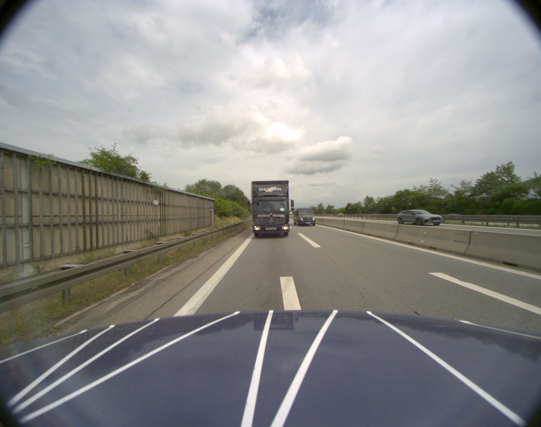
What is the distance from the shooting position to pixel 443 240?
23.2ft

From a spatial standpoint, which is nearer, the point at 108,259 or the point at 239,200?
the point at 108,259

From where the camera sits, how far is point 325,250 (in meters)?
8.20

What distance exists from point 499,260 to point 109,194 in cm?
1196

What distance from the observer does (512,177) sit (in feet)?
125

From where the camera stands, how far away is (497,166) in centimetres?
4152

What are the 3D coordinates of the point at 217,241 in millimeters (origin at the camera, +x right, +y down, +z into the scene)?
(-3198, 1547, 11158)

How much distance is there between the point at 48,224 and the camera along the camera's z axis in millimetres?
4629

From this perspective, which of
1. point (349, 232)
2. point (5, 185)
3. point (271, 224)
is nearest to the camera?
point (5, 185)

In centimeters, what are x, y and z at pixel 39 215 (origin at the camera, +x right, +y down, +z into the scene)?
(-546, 0, 447)

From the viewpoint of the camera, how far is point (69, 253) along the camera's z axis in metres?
5.17

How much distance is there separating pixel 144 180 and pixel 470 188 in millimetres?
64955

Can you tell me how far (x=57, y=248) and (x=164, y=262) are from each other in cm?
255

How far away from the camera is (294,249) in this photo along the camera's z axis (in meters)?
8.81

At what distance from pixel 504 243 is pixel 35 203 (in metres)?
12.0

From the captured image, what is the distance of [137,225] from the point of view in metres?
7.85

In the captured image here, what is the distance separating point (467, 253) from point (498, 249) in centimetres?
80

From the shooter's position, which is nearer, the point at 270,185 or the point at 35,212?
the point at 35,212

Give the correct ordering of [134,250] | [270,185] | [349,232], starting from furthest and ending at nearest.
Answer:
[349,232], [270,185], [134,250]

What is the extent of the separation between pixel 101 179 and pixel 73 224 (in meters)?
1.68

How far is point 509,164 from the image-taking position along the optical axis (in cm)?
4011

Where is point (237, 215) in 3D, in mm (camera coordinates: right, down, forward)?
(-8569, -142, 47075)

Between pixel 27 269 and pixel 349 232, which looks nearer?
pixel 27 269
